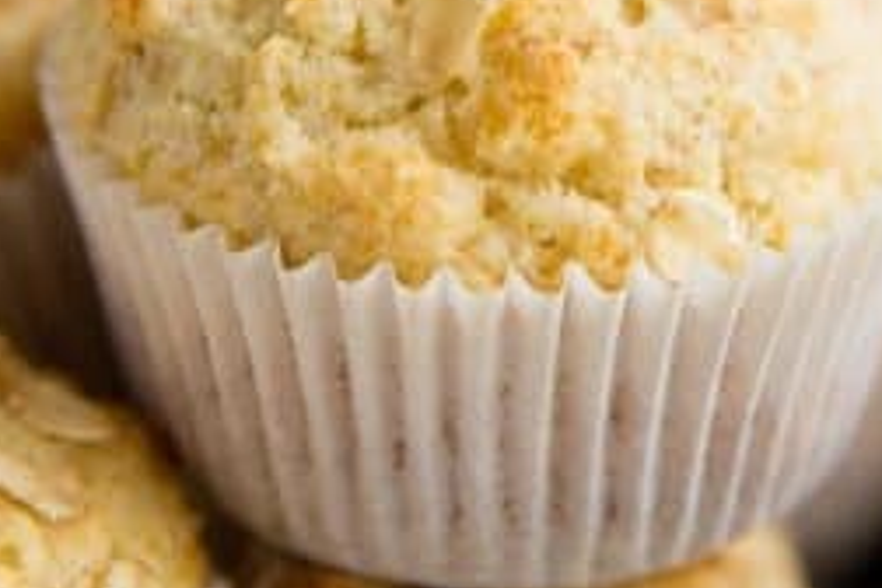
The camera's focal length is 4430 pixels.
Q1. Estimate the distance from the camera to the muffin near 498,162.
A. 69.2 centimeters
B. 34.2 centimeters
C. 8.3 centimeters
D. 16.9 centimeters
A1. B

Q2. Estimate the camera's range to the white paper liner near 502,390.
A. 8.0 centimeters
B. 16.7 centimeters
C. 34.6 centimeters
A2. C

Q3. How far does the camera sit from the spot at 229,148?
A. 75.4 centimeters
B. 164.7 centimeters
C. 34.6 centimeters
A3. C

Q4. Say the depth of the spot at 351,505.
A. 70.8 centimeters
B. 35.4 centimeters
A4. B

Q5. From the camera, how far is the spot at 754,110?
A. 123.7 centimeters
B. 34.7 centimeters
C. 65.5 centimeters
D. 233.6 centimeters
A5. B

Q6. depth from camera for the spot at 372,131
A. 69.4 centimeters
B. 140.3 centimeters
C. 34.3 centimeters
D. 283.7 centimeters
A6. C

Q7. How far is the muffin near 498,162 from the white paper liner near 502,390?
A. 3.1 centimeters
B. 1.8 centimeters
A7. B

